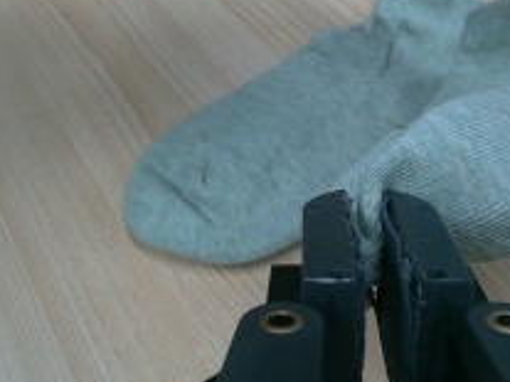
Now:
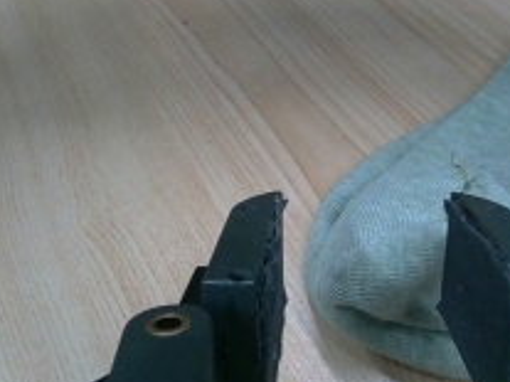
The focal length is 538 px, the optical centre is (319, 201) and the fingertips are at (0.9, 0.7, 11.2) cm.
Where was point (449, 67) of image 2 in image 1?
[264, 46]
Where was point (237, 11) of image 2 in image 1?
[107, 5]
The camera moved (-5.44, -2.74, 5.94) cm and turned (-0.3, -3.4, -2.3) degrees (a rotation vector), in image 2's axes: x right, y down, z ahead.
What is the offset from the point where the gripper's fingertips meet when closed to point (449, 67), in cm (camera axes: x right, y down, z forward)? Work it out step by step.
Match in image 1: (264, 46)
Lens distortion: small
With the camera's turn undone = (264, 46) rotated by (0.3, 3.4, 2.3) degrees = (302, 42)
Disparity in x = 302 - 449 = -147 px
Pixels from centre = 302 - 319 = -17 px
Depth = (focal length * move right - pixels from centre * move ahead) / disparity = (538 * (-5.44) - (-17) * 5.94) / (-147) = (-2926.72 - (-100.98)) / (-147) = -2825.74 / (-147) = 19.2 cm
Right of the camera = (x - centre x) * depth / focal length = (449 - 319) * 19.2 / 538 = 4.6 cm
Down from the camera = (y - centre y) * depth / focal length = (67 - 201) * 19.2 / 538 = -4.8 cm
From the fingertips = (right, down, depth) - fingertips = (4.6, -4.8, 19.2) - (0.9, 0.7, 11.2) = (3.7, -5.5, 8.0) cm
Between the fingers? no
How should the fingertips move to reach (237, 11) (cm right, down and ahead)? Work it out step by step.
Match in image 1: (107, 5)
Lens distortion: small
With the camera's turn undone = (107, 5) rotated by (0.3, 3.4, 2.3) degrees = (151, -2)
Disparity in x = 151 - 237 = -86 px
Pixels from centre = 151 - 319 = -168 px
Depth = (focal length * move right - pixels from centre * move ahead) / disparity = (538 * (-5.44) - (-168) * 5.94) / (-86) = (-2926.72 - (-997.92)) / (-86) = -1928.8 / (-86) = 22.4 cm
Right of the camera = (x - centre x) * depth / focal length = (237 - 319) * 22.4 / 538 = -3.4 cm
Down from the camera = (y - centre y) * depth / focal length = (11 - 201) * 22.4 / 538 = -7.9 cm
From the fingertips = (right, down, depth) - fingertips = (-3.4, -7.9, 22.4) - (0.9, 0.7, 11.2) = (-4.3, -8.6, 11.2) cm
Between the fingers? no
